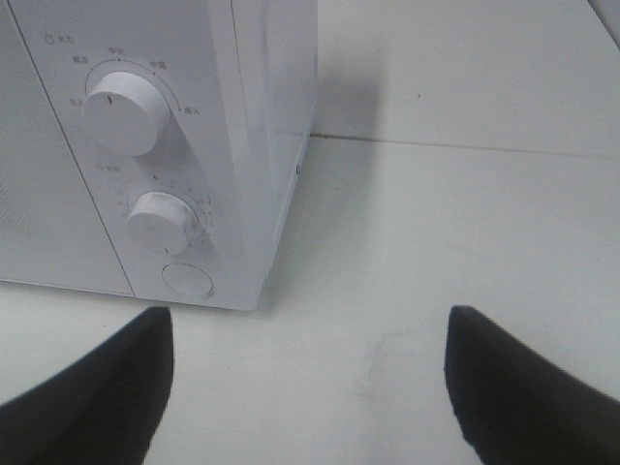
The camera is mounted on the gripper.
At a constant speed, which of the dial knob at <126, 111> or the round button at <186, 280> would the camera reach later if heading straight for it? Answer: the round button
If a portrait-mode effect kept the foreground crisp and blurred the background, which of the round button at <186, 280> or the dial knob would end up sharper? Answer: the dial knob
